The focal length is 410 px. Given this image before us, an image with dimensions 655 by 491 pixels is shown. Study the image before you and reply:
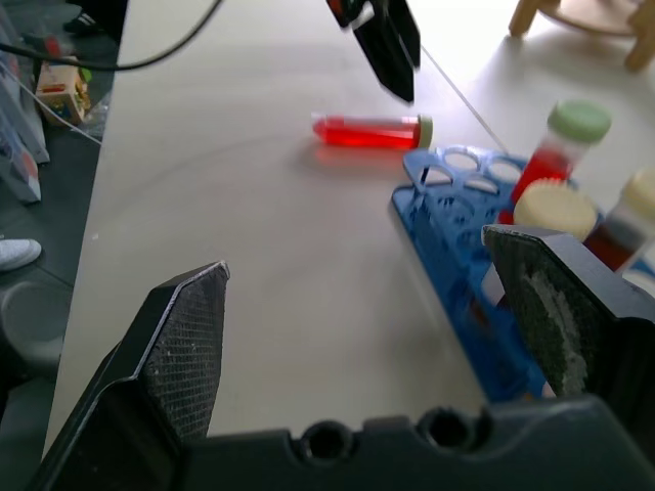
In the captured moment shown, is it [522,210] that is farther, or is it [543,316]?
[522,210]

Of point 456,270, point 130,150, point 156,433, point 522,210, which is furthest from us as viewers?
point 130,150

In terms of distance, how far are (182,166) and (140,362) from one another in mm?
316

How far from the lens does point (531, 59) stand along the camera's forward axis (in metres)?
0.559

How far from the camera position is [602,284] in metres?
0.065

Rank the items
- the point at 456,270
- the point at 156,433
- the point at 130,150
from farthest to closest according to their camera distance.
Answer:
the point at 130,150
the point at 456,270
the point at 156,433

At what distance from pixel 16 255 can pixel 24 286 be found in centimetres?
99.2

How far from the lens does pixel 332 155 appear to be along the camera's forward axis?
38.7 cm

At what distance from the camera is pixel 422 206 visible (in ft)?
1.004

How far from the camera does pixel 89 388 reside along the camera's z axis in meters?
0.060

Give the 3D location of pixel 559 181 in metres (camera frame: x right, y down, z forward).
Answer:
(0.150, -0.041, 0.254)

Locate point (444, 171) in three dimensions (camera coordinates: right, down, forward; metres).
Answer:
(0.096, -0.059, 0.319)

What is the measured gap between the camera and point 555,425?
46 millimetres

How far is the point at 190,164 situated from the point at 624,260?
32.0 centimetres

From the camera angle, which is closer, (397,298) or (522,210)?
(522,210)

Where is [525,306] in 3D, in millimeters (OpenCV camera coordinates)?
(43, 13, 86)

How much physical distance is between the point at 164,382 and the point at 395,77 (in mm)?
293

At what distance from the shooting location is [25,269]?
4.023ft

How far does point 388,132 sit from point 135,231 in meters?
0.235

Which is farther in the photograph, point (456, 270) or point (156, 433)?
point (456, 270)

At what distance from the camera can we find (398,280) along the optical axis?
0.300 metres

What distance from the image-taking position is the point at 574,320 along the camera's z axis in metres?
0.068

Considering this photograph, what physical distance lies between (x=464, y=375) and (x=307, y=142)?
0.252 metres
